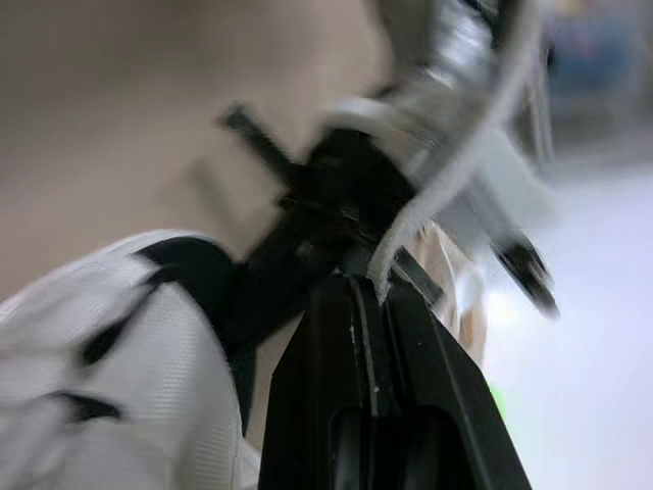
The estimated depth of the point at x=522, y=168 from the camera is 10 centimeters.
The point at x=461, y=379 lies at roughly 6 centimeters from the camera.
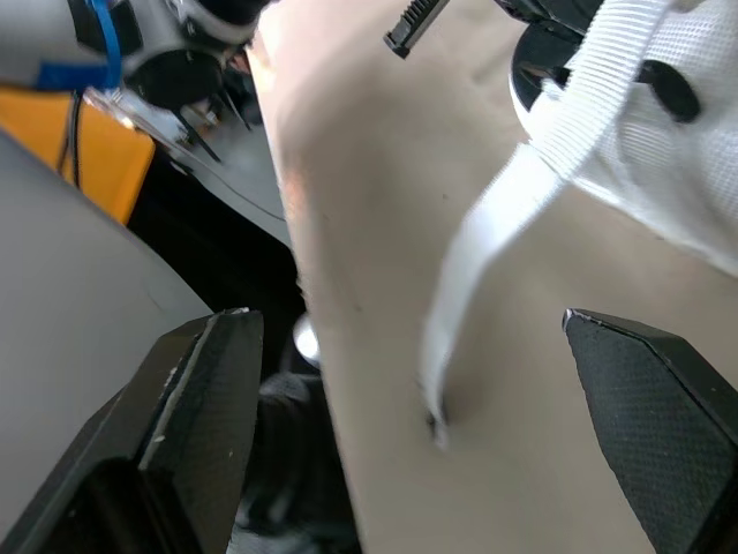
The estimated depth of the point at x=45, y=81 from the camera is 27 centimeters.
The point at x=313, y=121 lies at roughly 33 centimeters from the camera.
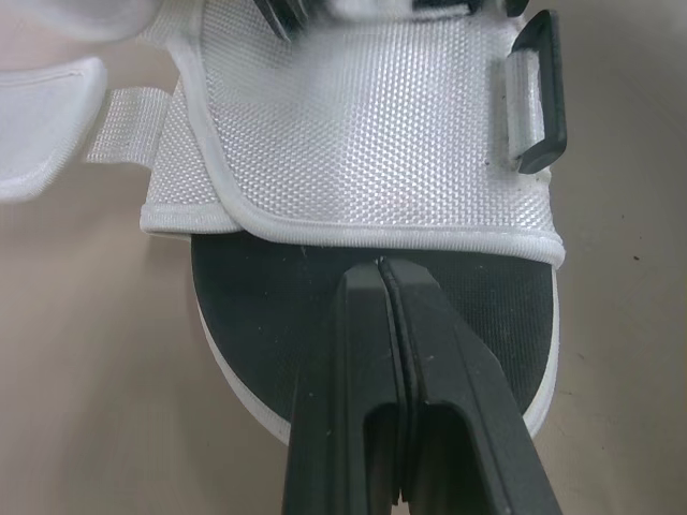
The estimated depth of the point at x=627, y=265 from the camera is 12 centimeters.
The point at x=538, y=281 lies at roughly 10 centimeters from the camera.
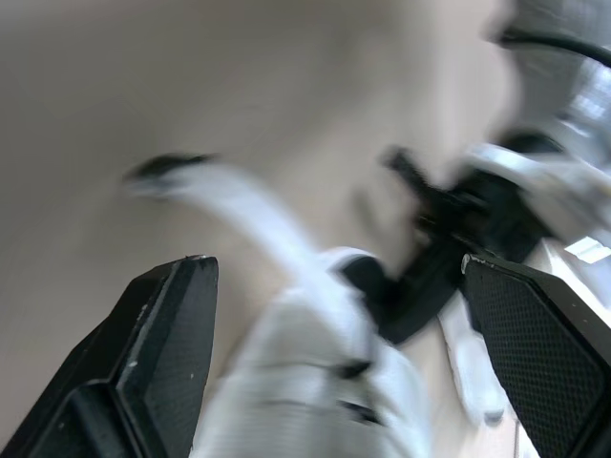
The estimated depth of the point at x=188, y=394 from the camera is 7 centimeters.
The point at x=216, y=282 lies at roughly 10 centimeters from the camera.
